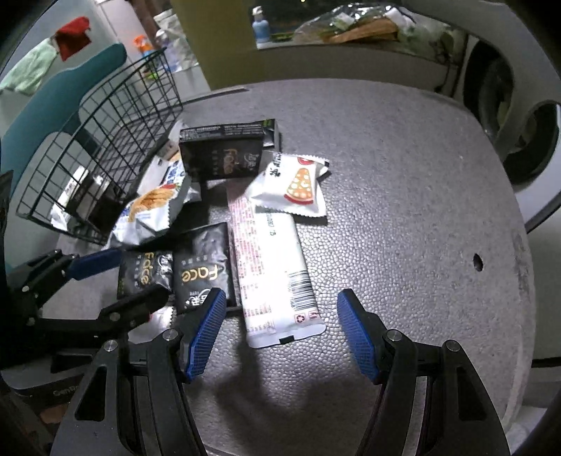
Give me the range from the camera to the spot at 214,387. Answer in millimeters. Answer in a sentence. The depth of the spot at 214,387 is 128mm.
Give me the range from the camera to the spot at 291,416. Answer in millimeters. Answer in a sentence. The depth of the spot at 291,416 is 113mm.
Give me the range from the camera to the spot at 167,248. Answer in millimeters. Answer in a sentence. The depth of the spot at 167,248 is 167mm.
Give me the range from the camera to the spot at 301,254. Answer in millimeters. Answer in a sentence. The depth of the spot at 301,254 is 160mm.
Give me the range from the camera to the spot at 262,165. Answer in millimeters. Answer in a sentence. The depth of the spot at 262,165 is 186mm.
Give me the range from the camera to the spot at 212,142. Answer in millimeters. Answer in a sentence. The depth of the spot at 212,142 is 148mm.
